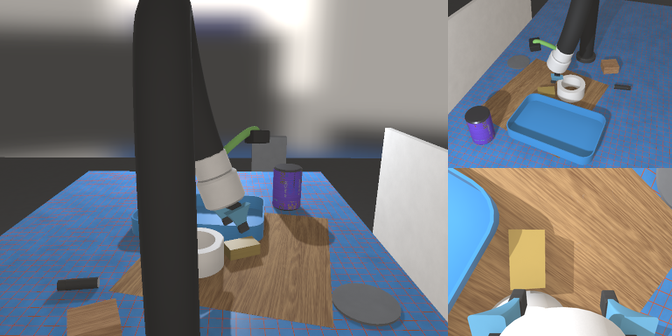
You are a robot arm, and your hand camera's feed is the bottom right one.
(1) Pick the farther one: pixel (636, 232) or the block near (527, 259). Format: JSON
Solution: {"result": "pixel (636, 232)"}
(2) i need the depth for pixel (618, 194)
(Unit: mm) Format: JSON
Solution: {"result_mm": 231}
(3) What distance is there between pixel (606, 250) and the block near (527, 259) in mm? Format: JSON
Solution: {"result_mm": 107}
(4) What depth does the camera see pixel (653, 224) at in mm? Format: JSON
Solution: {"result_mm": 246}
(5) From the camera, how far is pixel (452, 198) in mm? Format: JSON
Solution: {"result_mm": 192}
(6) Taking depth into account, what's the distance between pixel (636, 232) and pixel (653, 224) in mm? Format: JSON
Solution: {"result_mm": 28}
